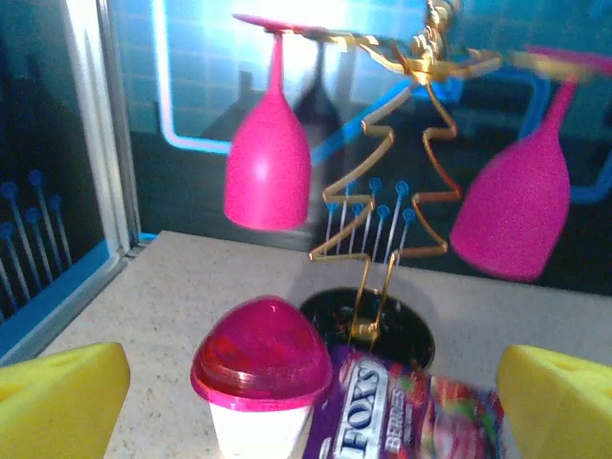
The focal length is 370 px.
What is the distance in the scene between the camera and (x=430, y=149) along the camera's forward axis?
19.09 inches

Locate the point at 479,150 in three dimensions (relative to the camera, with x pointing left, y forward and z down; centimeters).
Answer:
(-22.4, 47.7, -10.1)

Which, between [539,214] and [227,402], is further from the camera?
[539,214]

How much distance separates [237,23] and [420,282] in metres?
0.416

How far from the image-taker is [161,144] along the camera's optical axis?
529 millimetres

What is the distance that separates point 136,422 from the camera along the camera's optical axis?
1.028ft

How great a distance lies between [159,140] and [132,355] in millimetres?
298

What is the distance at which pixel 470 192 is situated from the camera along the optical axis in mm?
327

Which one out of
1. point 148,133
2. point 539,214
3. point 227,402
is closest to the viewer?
point 227,402

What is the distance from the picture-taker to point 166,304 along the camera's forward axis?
17.50 inches

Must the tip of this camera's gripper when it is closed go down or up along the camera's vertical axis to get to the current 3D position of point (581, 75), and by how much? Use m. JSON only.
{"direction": "up", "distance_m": 0.138}

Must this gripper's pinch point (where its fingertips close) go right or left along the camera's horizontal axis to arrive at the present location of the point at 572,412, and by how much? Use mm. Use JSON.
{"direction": "right", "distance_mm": 48}

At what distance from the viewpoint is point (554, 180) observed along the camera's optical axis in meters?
0.286

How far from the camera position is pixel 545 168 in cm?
28.6

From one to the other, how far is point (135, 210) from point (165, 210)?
0.149 feet

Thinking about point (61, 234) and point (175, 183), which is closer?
point (61, 234)

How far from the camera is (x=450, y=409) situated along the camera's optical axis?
0.307 metres

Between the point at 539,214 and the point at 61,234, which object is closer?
the point at 539,214

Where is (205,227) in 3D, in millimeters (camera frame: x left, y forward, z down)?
(158, 584, -3)

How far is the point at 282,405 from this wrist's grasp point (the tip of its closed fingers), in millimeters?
163

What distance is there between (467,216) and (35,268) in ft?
1.577

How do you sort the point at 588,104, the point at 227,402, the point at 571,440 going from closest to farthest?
the point at 571,440 → the point at 227,402 → the point at 588,104

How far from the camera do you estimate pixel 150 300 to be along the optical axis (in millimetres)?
447

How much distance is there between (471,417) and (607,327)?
0.317m

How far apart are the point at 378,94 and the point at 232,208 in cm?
25.0

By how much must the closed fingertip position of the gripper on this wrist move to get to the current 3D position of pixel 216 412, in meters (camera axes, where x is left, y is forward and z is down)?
(0.063, 0.163, 0.093)

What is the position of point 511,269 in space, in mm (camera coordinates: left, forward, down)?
(-171, 309, 34)
